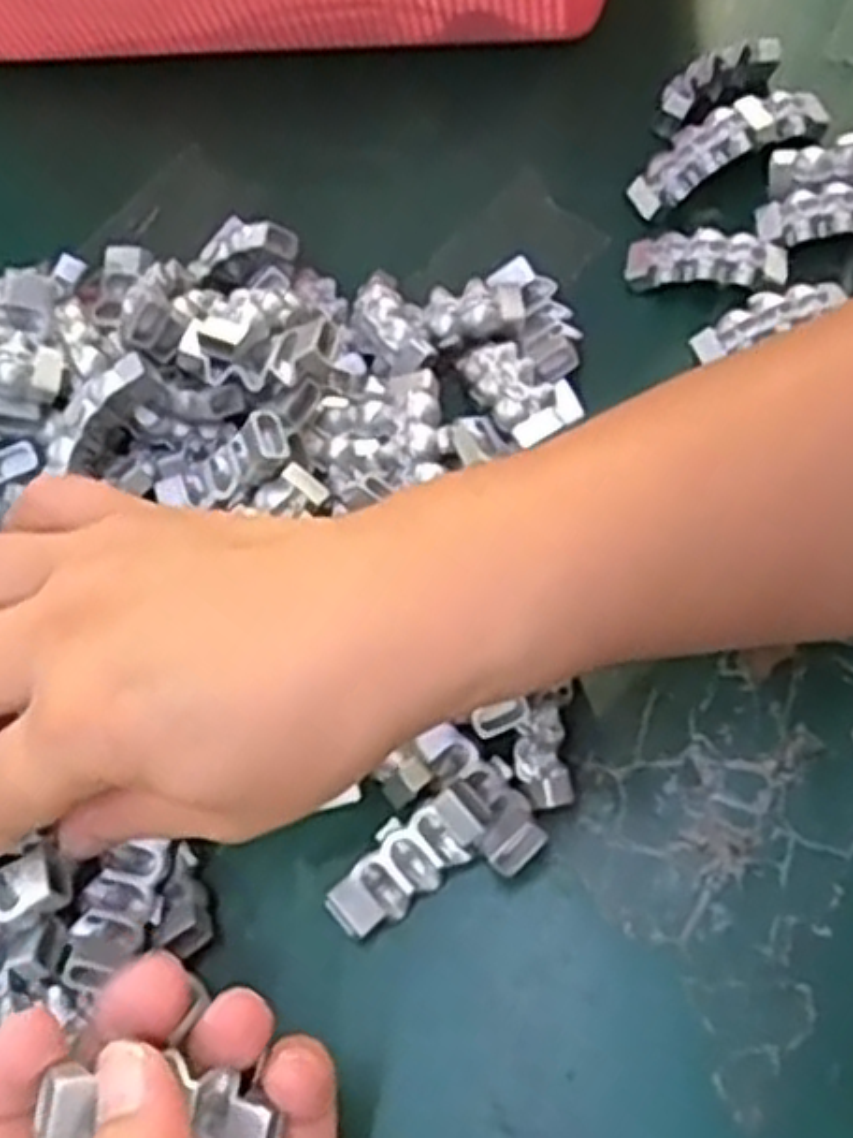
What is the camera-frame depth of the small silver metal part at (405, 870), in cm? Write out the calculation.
Edge pixels: (335, 921), (482, 801)
Physical span across the line of sight ≈ 4.9 cm
Span in pixels = √((482 − 335)² + (921 − 801)²) = 190 px
Focal length ≈ 1200 px
Depth = focal length × physical span / span in pixels = 1200 × 4.9 / 190 = 30.9 cm
